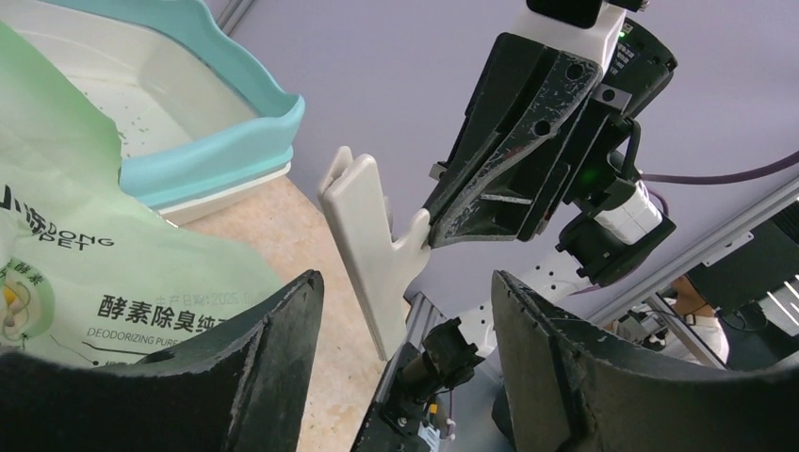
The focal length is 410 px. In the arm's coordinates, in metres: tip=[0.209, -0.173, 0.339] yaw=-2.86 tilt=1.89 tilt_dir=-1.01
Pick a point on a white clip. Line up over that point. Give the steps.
White clip: at (383, 261)
Where the gripper would land: (376, 307)
Gap right in the picture ≈ -0.010 m
Gap up in the picture ≈ 0.003 m
Picture right, in the arm's axes = (cos(yaw), sin(yaw)) = (cos(-2.86), sin(-2.86)) = (-0.961, -0.278)
Picture up, in the arm's axes = (-sin(yaw), cos(yaw)) = (0.278, -0.961)
Move = gap right * picture right + gap up * picture up = -0.010 * (-0.961, -0.278) + 0.003 * (0.278, -0.961) = (0.010, 0.000) m
New position = tip + move = (0.209, -0.173) + (0.010, 0.000) = (0.219, -0.173) m
Length of the move = sqrt(0.010^2 + 0.000^2) = 0.010 m
Lined up before moving (within 0.02 m)? 0.010 < 0.02, so yes
